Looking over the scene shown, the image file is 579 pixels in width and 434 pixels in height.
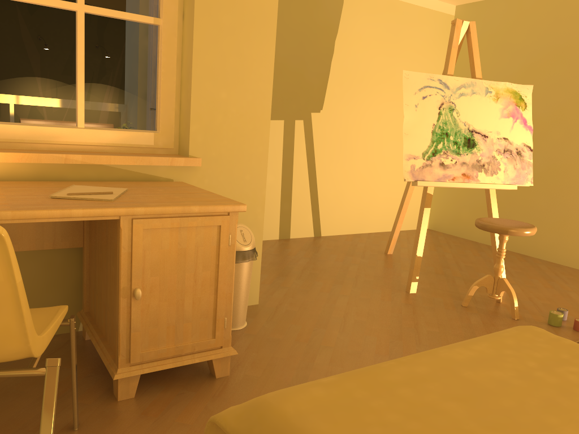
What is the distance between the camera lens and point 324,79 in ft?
14.9

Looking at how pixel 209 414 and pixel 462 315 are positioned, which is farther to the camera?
pixel 462 315

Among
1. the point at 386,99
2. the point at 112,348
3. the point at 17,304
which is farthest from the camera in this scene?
the point at 386,99

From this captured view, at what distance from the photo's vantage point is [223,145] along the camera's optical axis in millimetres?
2599

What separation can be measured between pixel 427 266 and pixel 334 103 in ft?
5.67

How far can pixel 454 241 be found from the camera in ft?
16.8

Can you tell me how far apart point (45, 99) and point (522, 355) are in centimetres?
216

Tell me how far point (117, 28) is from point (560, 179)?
12.6ft

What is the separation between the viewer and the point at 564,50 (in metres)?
4.35

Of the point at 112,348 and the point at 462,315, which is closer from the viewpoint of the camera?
the point at 112,348

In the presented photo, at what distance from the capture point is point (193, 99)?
8.09 ft

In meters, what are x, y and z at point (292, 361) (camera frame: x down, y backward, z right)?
(0.64, -2.23, 0.01)

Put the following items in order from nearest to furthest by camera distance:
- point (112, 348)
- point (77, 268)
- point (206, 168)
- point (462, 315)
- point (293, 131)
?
1. point (112, 348)
2. point (77, 268)
3. point (206, 168)
4. point (462, 315)
5. point (293, 131)

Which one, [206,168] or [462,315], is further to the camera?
[462,315]

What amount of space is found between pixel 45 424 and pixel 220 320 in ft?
2.70

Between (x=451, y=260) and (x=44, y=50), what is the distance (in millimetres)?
3420

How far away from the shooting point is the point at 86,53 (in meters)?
2.31

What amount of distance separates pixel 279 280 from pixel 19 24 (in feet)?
6.81

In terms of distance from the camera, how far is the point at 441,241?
16.6 ft

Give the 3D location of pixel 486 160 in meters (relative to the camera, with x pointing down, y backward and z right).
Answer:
(-0.39, -3.44, 1.35)

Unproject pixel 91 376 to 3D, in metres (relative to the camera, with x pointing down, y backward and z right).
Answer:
(0.63, -1.98, -0.78)

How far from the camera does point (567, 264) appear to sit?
14.4 feet

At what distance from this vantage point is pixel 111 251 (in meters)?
1.91
